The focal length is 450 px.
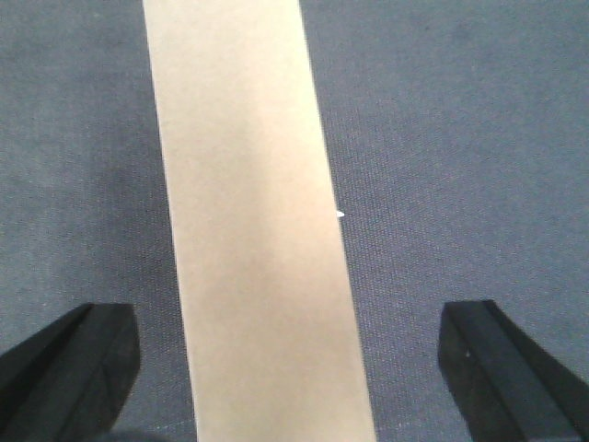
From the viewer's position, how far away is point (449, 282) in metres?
0.29

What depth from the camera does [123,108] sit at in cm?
29.9

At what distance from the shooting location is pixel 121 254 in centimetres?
28.7

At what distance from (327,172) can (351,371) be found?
0.06 meters

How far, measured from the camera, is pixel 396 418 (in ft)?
0.90

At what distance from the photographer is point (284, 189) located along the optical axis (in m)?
0.15

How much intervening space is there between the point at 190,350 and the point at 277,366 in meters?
0.03

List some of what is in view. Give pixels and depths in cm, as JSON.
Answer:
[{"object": "package", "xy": [248, 184], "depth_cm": 15.2}]

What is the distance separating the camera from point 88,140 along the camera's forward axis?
29.6 cm

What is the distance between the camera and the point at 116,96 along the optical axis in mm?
300

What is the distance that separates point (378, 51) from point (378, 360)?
20.0 cm

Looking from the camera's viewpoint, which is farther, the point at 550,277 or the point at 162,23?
the point at 550,277

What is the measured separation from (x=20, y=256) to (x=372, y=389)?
231mm

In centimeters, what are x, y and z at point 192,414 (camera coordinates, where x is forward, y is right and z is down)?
(27.4, -5.3, 12.7)

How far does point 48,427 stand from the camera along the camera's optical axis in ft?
0.24

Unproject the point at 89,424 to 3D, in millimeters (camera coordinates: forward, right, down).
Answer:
(85, -36, 41)

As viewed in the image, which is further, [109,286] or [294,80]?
[109,286]
